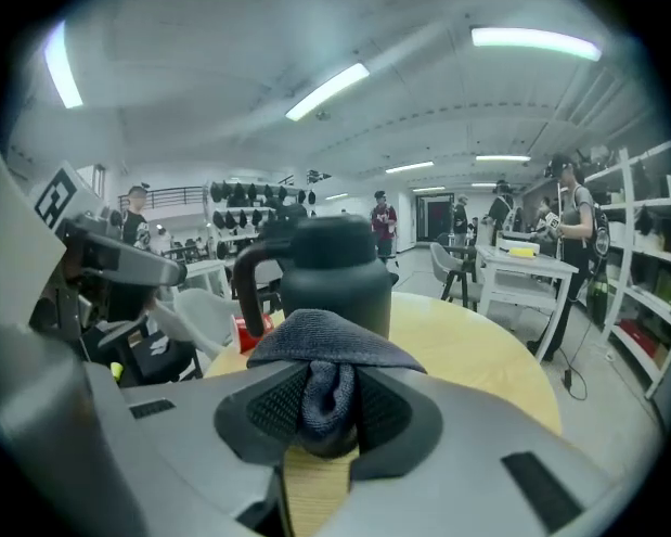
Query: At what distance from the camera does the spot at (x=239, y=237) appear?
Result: 229 cm
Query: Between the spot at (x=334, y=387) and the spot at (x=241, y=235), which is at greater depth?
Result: the spot at (x=241, y=235)
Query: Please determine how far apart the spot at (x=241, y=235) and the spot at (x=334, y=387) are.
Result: 273 cm
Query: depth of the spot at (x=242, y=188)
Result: 219 cm
